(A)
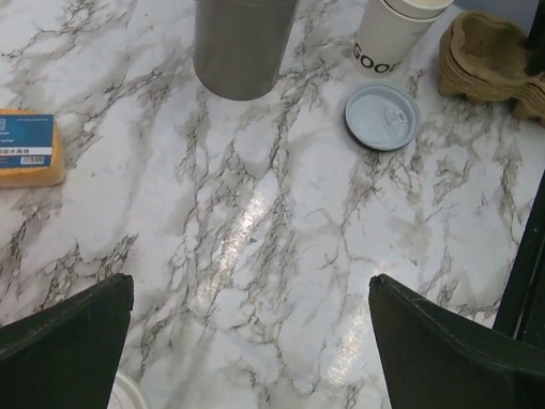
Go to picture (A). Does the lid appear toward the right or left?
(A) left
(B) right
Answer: (B)
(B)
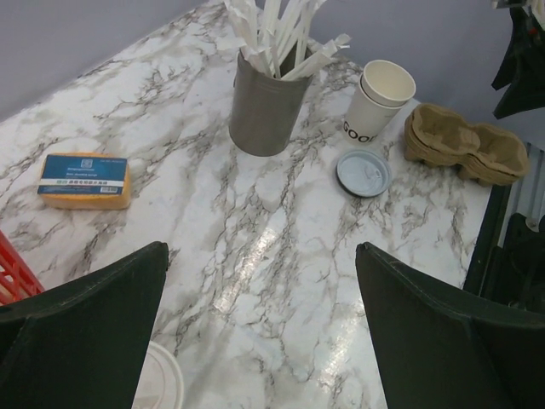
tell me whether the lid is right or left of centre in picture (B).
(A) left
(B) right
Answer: (B)
